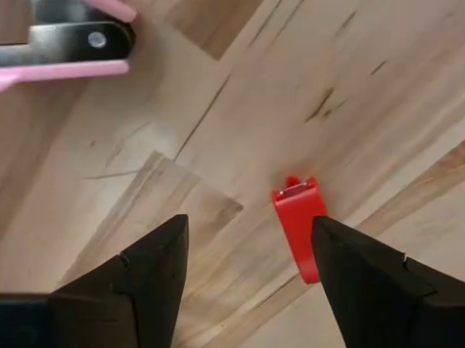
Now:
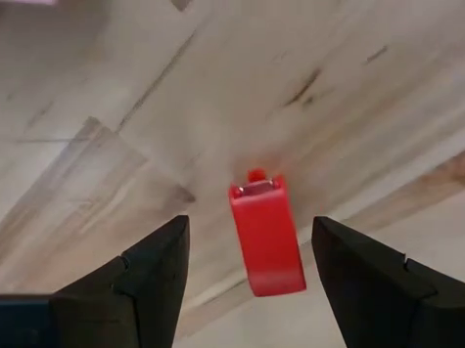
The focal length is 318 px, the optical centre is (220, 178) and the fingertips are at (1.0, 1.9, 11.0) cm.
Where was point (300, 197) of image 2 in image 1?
[332, 193]
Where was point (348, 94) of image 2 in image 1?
[359, 103]
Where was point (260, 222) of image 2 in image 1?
[301, 218]
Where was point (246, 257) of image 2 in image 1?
[293, 250]
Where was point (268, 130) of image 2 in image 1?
[297, 142]
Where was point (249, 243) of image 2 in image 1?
[293, 237]
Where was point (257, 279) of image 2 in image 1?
[306, 267]
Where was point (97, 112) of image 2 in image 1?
[158, 147]
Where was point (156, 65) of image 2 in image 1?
[201, 104]
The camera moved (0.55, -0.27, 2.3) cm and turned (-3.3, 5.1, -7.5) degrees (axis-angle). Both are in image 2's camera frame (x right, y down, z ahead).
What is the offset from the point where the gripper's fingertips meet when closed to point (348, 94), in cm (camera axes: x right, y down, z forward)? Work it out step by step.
Match in image 1: (359, 103)
Lens distortion: small
With the camera's turn undone = (359, 103) rotated by (3.3, -5.1, 7.5) degrees = (338, 103)
Disparity in x = 338 - 348 = -10 px
Pixels from centre = 338 - 220 = 118 px
Depth = (focal length * move right - pixels from centre * move ahead) / disparity = (318 * 0.55 - 118 * 2.3) / (-10) = (174.9 - 271.4) / (-10) = -96.5 / (-10) = 9.7 cm
Right of the camera = (x - centre x) * depth / focal length = (348 - 220) * 9.7 / 318 = 3.9 cm
Down from the camera = (y - centre y) * depth / focal length = (94 - 178) * 9.7 / 318 = -2.6 cm
Offset = (right, down, depth) - fingertips = (3.9, -2.6, 9.7) - (1.0, 1.9, 11.0) = (2.9, -4.5, -1.3) cm
If I closed now, would that point be between the fingertips? no
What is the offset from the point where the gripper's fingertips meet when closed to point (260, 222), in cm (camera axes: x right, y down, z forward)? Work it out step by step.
Match in image 1: (301, 218)
Lens distortion: small
With the camera's turn undone = (301, 218) rotated by (3.3, -5.1, 7.5) degrees = (267, 207)
Disparity in y = 207 - 222 = -15 px
Pixels from centre = 207 - 178 = 29 px
Depth = (focal length * move down - pixels from centre * move ahead) / disparity = (318 * (-0.27) - 29 * 2.3) / (-15) = (-85.86 - 66.7) / (-15) = -152.56 / (-15) = 10.2 cm
Right of the camera = (x - centre x) * depth / focal length = (260 - 220) * 10.2 / 318 = 1.3 cm
Down from the camera = (y - centre y) * depth / focal length = (222 - 178) * 10.2 / 318 = 1.4 cm
Offset = (right, down, depth) - fingertips = (1.3, 1.4, 10.2) - (1.0, 1.9, 11.0) = (0.3, -0.5, -0.8) cm
If I closed now, would that point be between the fingertips? yes
